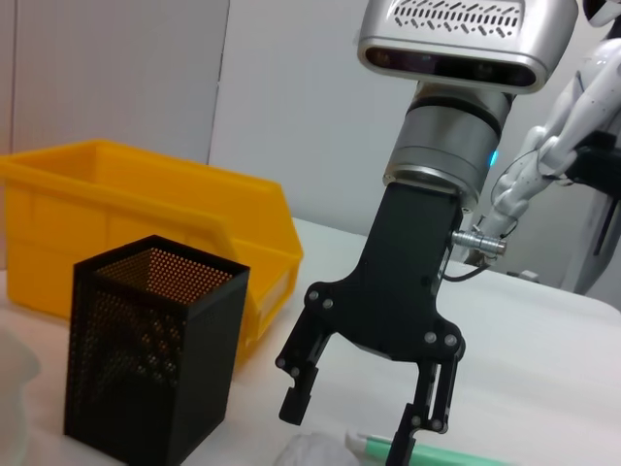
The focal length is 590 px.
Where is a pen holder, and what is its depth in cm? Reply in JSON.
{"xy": [145, 360], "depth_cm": 31.6}
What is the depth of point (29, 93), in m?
0.515
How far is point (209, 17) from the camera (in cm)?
79.1
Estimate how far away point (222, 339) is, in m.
0.352
